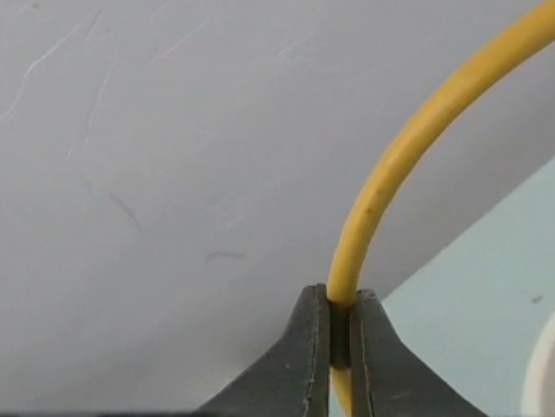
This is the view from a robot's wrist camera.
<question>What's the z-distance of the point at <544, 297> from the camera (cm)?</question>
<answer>41.5</answer>
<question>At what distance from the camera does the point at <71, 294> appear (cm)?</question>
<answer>61.6</answer>
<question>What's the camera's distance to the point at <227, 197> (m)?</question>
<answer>0.552</answer>
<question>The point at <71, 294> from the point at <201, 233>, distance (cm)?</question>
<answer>14.3</answer>
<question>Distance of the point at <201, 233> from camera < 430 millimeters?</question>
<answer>No</answer>
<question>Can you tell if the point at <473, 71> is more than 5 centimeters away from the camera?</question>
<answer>Yes</answer>
